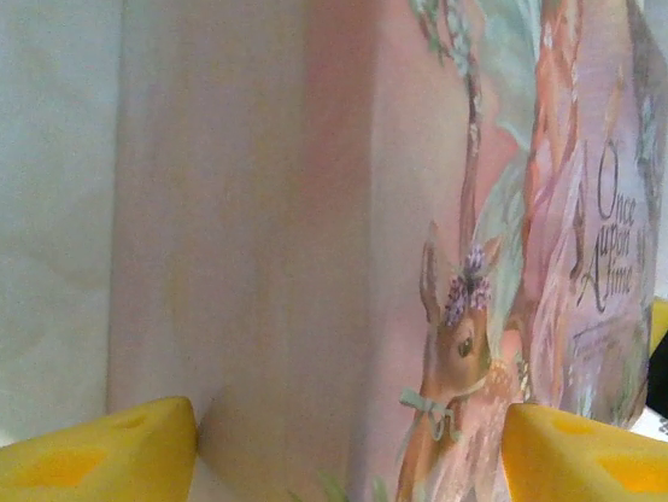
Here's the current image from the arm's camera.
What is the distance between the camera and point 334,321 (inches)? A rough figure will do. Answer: 3 inches
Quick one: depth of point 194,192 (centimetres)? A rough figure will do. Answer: 9 centimetres
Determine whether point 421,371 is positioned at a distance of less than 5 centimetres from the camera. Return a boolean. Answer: false
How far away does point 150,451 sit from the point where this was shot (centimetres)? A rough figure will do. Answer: 7 centimetres
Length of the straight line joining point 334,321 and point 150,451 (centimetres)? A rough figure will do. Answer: 4 centimetres
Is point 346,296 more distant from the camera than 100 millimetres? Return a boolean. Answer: false
